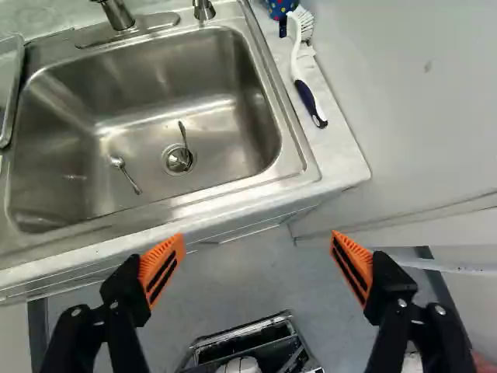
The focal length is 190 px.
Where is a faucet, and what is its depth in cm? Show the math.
Pixel: (204, 12)
Endpoints: (194, 10), (214, 10)
Size in the image = 214 − 194 = 20 px
True size ≈ 4.9 cm
Distance from the camera = focal length × true size ÷ size in the image = 190 × 4.9 ÷ 20 = 46.6 cm
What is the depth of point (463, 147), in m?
0.194
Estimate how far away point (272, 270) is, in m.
0.986
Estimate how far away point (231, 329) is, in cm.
90.1
